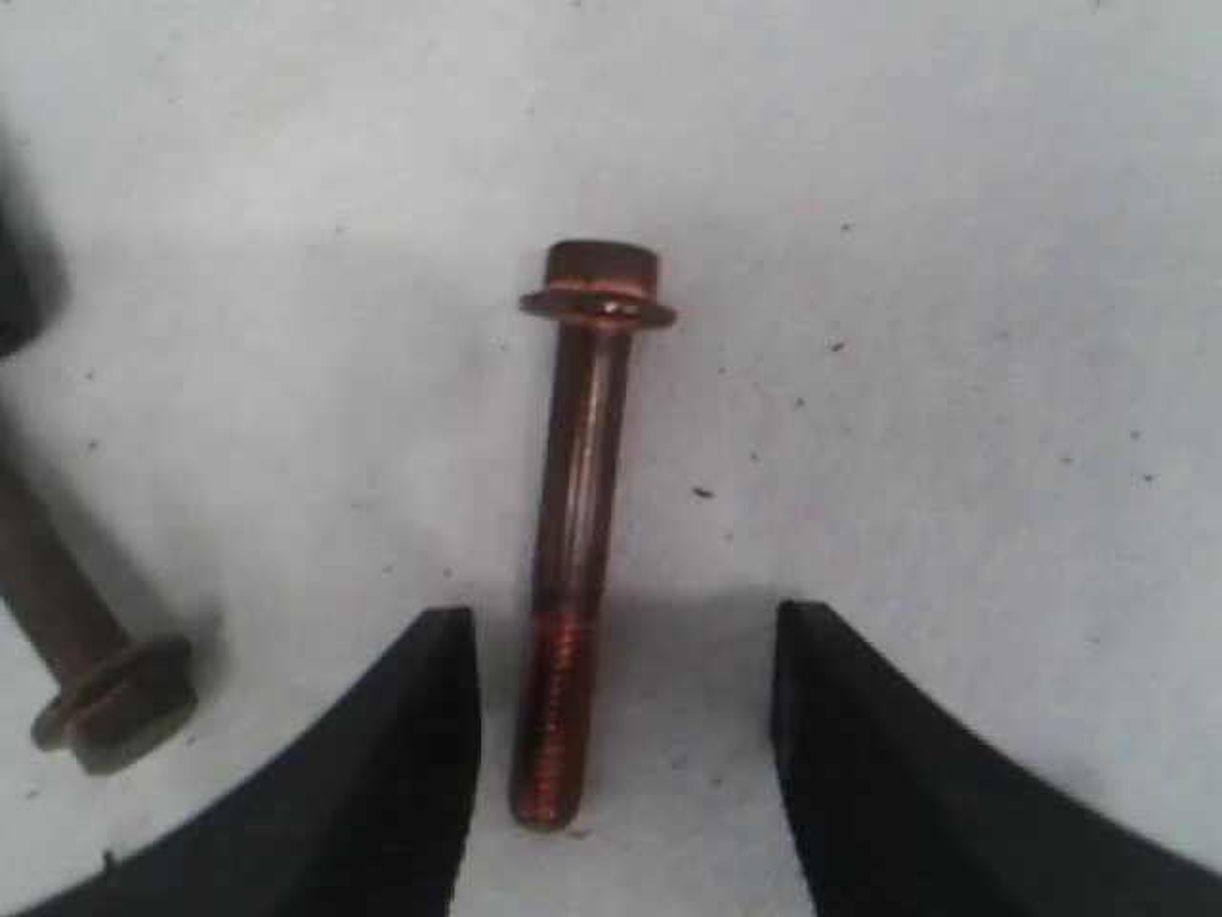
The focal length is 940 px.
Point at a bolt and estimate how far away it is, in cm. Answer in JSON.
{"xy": [583, 537], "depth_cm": 12.6}
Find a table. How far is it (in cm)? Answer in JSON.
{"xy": [955, 287], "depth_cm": 13.6}
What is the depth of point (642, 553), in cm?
13.6
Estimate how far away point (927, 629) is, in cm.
13.2
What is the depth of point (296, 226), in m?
0.144
